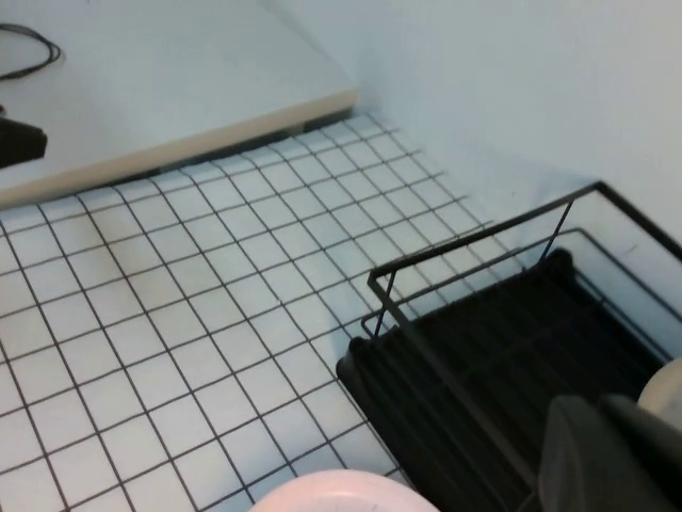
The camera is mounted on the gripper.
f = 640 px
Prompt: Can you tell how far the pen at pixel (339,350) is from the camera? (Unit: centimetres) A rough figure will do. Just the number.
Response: Can't see any pen.

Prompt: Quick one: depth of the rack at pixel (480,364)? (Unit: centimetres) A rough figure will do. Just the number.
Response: 64

